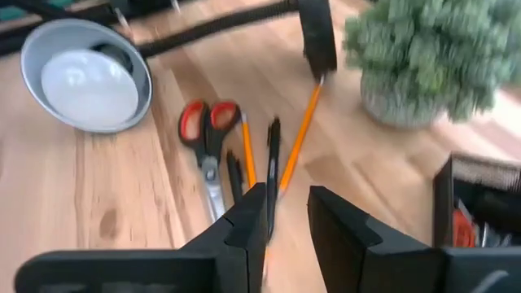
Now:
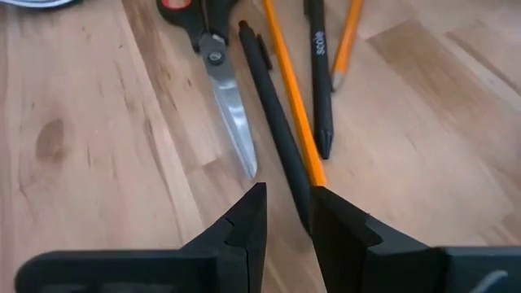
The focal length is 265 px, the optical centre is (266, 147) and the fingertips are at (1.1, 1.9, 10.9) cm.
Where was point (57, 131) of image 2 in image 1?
[113, 217]
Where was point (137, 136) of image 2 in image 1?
[160, 224]
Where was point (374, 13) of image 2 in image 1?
[310, 146]
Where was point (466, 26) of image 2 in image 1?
[364, 158]
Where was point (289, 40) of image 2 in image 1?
[256, 163]
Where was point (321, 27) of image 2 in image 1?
[275, 155]
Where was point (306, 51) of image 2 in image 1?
[265, 172]
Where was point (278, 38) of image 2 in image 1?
[249, 162]
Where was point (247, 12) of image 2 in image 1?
[233, 143]
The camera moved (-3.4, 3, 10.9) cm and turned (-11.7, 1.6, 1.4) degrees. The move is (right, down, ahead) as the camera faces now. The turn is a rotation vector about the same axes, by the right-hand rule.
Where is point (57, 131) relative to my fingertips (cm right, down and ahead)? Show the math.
In image 1: (113, 217)
Lens distortion: small
Corrected for the turn = (113, 217) rotated by (11.7, -1.6, -1.4) degrees = (109, 166)
Shift in x = 109 − 57 = 52 px
Pixels from centre = 109 − 266 = -157 px
Depth = (focal length × move right − pixels from centre × move ahead) ÷ shift = (265 × (-3.4) − (-157) × 10.9) ÷ 52 = (-901 − (-1711.3)) ÷ 52 = 810.3 ÷ 52 = 15.6 cm
Right of the camera ≈ -12.5 cm
Down from the camera ≈ -0.9 cm
Offset = (right, down, depth) − fingertips = (-12.5, -0.9, 15.6) − (1.1, 1.9, 10.9) = (-13.6, -2.8, 4.7) cm
Would the fingertips close on that exact spot? no
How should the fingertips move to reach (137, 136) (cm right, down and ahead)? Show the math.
In image 1: (160, 224)
Lens distortion: small
Corrected for the turn = (160, 224) rotated by (11.7, -1.6, -1.4) degrees = (157, 171)
Shift in y = 171 − 136 = 35 px
Pixels from centre = 171 − 147 = 24 px
Depth = (focal length × move down − pixels from centre × move ahead) ÷ shift = (265 × 3 − 24 × 10.9) ÷ 35 = (795 − 261.6) ÷ 35 = 533.4 ÷ 35 = 15.2 cm
Right of the camera = (x − centre x) × depth ÷ focal length = (137 − 266) × 15.2 ÷ 265 = -7.4 cm
Down from the camera = (y − centre y) × depth ÷ focal length = (136 − 147) × 15.2 ÷ 265 = -0.6 cm
Offset = (right, down, depth) − fingertips = (-7.4, -0.6, 15.2) − (1.1, 1.9, 10.9) = (-8.5, -2.5, 4.3) cm
Would the fingertips close on that exact spot? no
